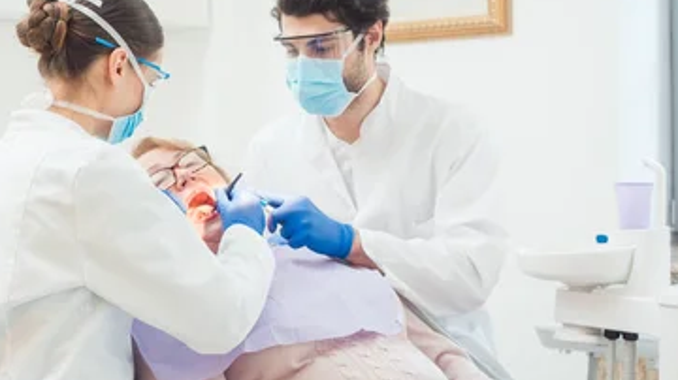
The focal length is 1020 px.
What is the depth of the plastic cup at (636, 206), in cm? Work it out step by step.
Edge pixels: (634, 182), (634, 229)
Actual span ≈ 9.9 cm
Apparent span = 229 - 182 = 47 px
Distance = focal length · actual span / apparent span = 1020 · 9.9 / 47 = 214.9 cm
